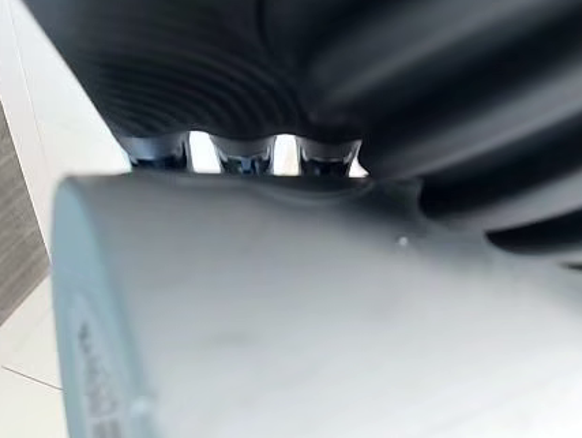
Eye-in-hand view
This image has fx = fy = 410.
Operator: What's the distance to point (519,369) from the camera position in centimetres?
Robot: ~6.8 cm
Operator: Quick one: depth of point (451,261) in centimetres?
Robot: ~7.4 cm
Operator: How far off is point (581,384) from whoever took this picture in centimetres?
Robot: ~7.2 cm
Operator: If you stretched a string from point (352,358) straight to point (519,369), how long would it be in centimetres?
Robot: ~3.2 cm
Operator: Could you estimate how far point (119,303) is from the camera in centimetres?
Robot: ~6.3 cm
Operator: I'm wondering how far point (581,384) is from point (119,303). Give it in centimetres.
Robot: ~8.3 cm
